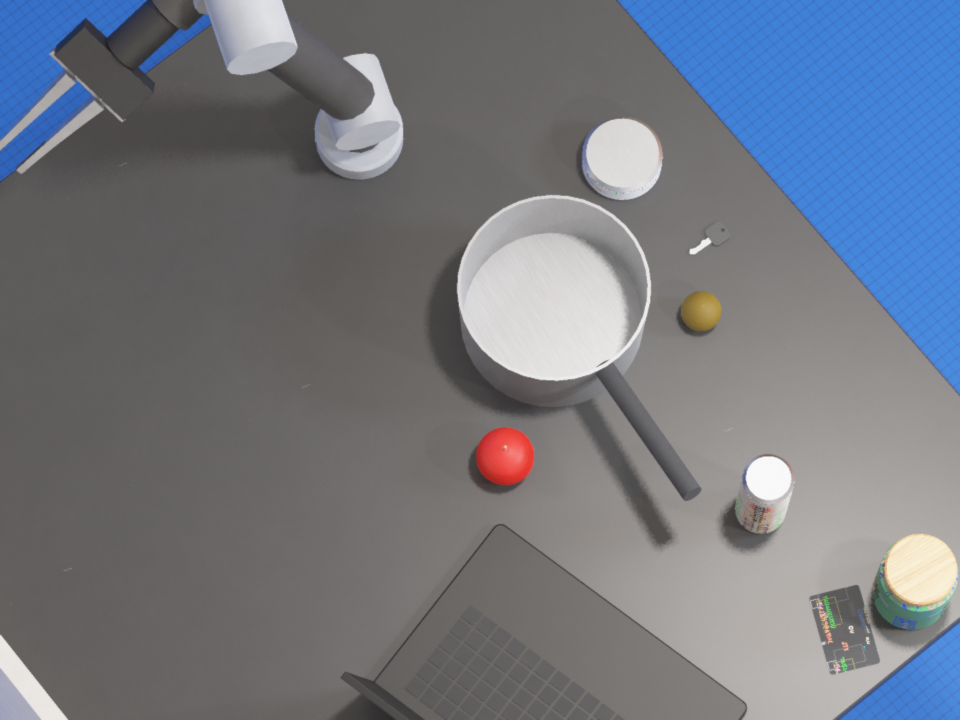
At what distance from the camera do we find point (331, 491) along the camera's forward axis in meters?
4.560

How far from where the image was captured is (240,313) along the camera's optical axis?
4.613 meters

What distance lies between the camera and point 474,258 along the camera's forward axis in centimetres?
456.7

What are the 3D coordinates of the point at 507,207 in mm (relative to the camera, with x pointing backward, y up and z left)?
(-4525, 158, -29)

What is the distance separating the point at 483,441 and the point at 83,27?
615 mm

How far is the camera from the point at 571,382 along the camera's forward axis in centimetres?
448.9

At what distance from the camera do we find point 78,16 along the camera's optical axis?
18.675ft

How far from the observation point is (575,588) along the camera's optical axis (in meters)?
4.519

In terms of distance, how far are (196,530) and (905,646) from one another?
2.451ft

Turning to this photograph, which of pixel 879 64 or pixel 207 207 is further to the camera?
pixel 879 64

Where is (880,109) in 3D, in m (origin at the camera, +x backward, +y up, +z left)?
(-5.658, 0.325, -0.520)

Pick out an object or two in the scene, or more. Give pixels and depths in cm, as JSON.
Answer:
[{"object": "pot", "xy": [561, 311], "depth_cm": 461.0}]

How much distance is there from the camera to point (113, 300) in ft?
15.146

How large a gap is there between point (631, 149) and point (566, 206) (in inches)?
4.80

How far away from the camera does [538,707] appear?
4483mm

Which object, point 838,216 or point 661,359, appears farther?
point 838,216

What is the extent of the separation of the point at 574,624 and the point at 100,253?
0.645 m
